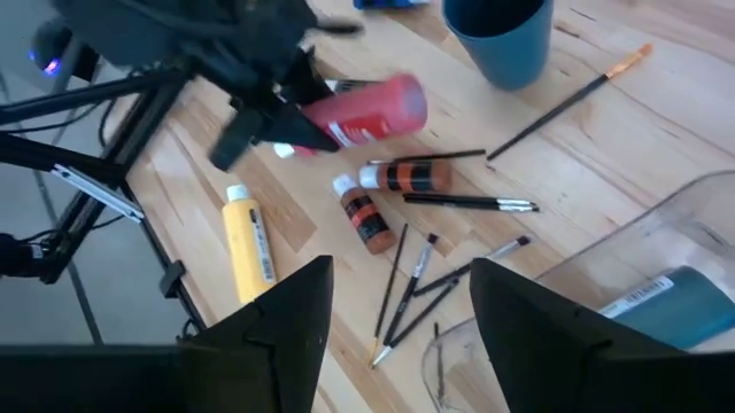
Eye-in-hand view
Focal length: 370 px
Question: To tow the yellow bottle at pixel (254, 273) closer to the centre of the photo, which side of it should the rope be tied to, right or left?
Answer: right

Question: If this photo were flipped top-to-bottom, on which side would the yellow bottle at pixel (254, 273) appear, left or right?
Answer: left

